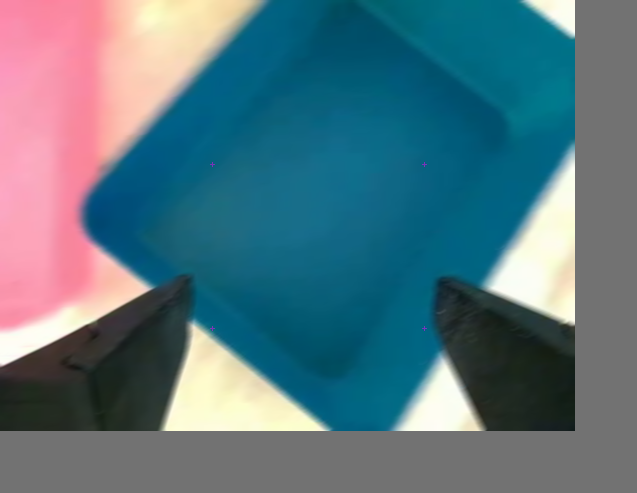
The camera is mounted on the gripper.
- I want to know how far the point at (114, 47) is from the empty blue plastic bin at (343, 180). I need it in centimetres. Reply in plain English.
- The estimated distance from the empty blue plastic bin at (343, 180) to the point at (114, 47) is 18.4 cm.
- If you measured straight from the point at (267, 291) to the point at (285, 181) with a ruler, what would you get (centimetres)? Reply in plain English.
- The actual distance between the point at (267, 291) and the point at (285, 181) is close to 7.4 cm.
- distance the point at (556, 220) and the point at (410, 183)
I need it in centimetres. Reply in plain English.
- The direct distance between the point at (556, 220) and the point at (410, 183) works out to 11.1 cm.
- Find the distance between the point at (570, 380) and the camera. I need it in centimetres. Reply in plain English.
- Measured from the camera, the point at (570, 380) is 6.3 cm away.
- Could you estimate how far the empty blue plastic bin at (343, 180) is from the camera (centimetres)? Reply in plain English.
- From the viewpoint of this photo, the empty blue plastic bin at (343, 180) is 26.8 cm away.
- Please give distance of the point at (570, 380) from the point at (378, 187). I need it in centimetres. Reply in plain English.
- The distance from the point at (570, 380) to the point at (378, 187) is 21.3 cm.
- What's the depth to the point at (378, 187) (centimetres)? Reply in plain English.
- Looking through the camera, the point at (378, 187) is about 27.0 cm away.
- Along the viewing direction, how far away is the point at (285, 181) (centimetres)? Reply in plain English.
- In this image, the depth of the point at (285, 181) is roughly 26.3 cm.
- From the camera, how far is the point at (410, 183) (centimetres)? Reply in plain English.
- The scene depth at the point at (410, 183) is 27.4 cm.
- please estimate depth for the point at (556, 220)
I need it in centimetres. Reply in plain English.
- The point at (556, 220) appears at a camera distance of 28.2 cm.
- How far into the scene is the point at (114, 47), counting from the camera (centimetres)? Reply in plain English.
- The estimated depth of the point at (114, 47) from the camera is 26.5 cm.
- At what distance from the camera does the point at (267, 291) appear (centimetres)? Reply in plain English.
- The point at (267, 291) is at a depth of 24.8 cm.
